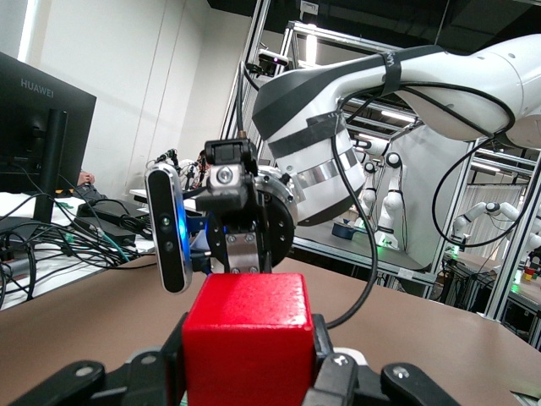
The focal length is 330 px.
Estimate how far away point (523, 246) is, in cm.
130.7
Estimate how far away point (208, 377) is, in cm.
12.0
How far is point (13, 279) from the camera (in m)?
0.582
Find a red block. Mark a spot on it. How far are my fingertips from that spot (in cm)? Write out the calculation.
Where the fingertips would meet: pixel (252, 330), depth ≈ 16.4 cm
Red block: pixel (248, 327), depth ≈ 11.8 cm
Ahead = object depth - fingertip depth = 11.8 - 16.4 = -4.6 cm
Right of the fingertips ≈ 0.2 cm
Down from the fingertips ≈ -1.9 cm
Total distance = √(ahead² + right² + down²) = √((-4.6)² + 0.2² + (-1.9)²) = 5.0 cm
